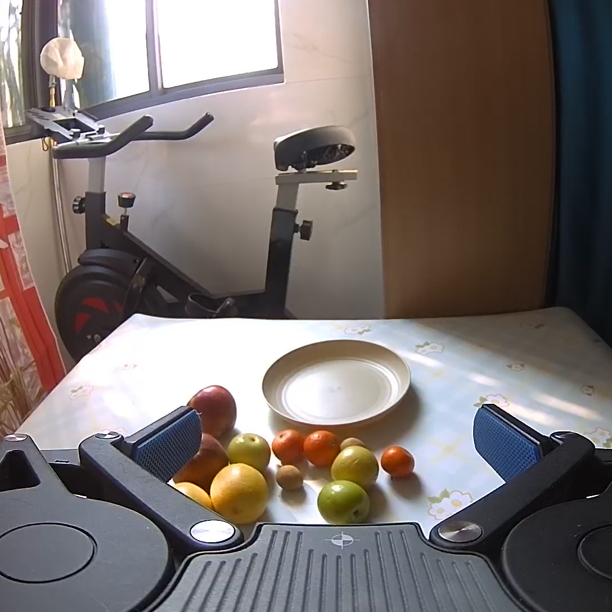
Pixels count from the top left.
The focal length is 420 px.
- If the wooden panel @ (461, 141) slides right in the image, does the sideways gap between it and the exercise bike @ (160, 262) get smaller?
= no
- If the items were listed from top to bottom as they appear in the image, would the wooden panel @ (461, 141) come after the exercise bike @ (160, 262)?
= no
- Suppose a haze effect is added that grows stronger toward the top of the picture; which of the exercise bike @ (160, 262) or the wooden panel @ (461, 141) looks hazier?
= the wooden panel
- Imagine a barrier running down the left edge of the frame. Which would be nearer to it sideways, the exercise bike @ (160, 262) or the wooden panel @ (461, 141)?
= the exercise bike
